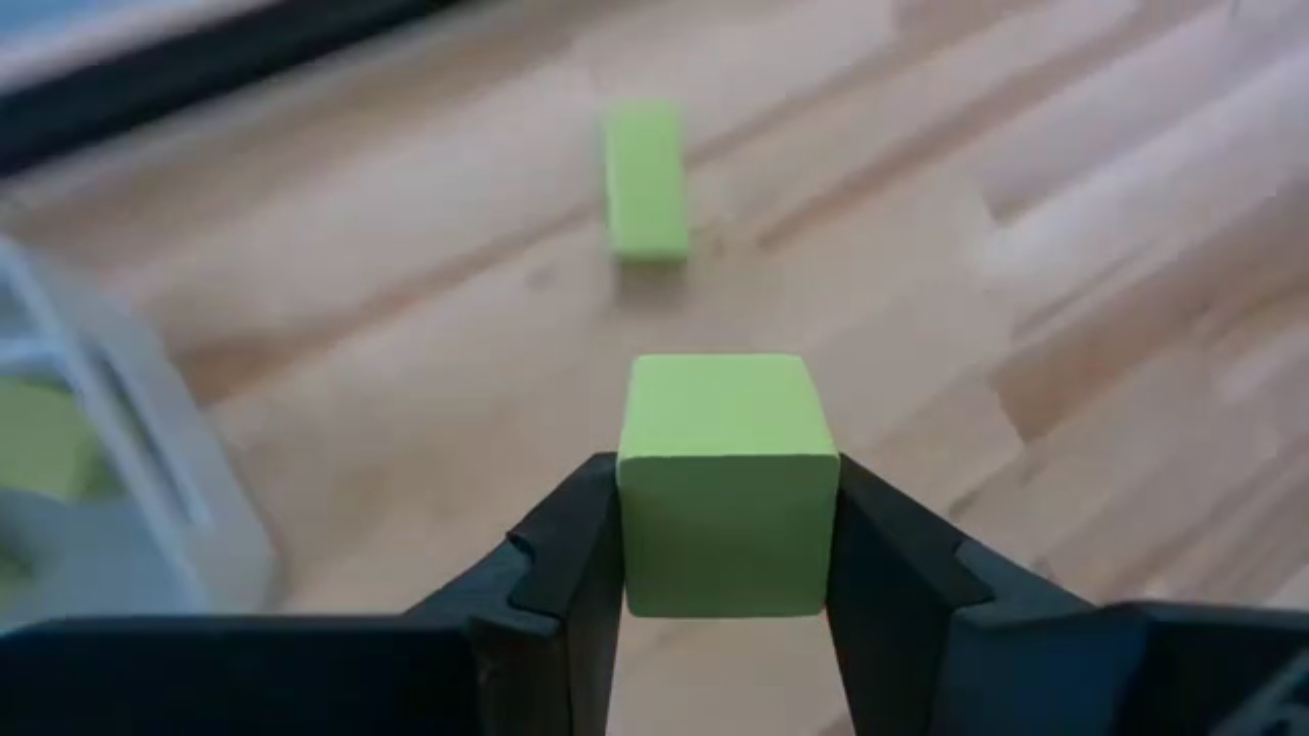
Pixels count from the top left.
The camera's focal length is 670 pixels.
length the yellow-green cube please Maybe 43mm.
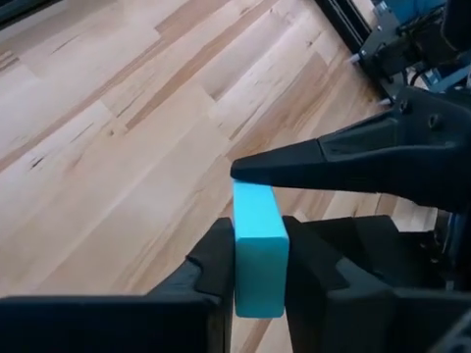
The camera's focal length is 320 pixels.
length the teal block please Maybe 45mm.
